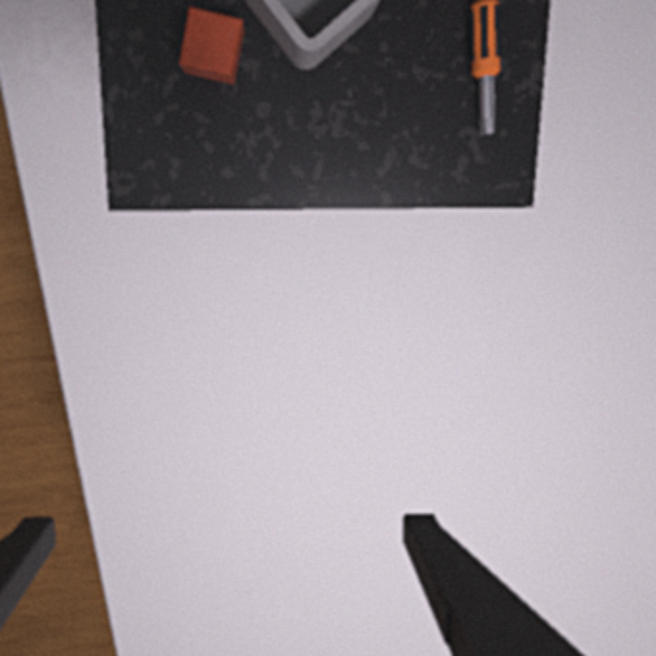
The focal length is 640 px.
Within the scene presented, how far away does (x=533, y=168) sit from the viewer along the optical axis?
1.540 feet

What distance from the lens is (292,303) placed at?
1.551 feet

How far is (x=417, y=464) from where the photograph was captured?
506 millimetres

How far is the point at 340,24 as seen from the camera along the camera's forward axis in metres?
0.386

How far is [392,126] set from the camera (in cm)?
45.5

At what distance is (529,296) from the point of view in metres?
0.488

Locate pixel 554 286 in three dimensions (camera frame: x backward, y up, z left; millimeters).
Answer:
(-488, 30, -164)

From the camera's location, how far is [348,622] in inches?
20.81

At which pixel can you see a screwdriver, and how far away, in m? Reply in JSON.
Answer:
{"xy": [485, 56], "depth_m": 0.434}

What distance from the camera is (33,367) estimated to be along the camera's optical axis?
1.401 m

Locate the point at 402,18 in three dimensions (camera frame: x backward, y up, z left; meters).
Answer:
(-0.442, 0.207, -0.048)

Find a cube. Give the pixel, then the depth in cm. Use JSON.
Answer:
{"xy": [211, 45], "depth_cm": 40.2}
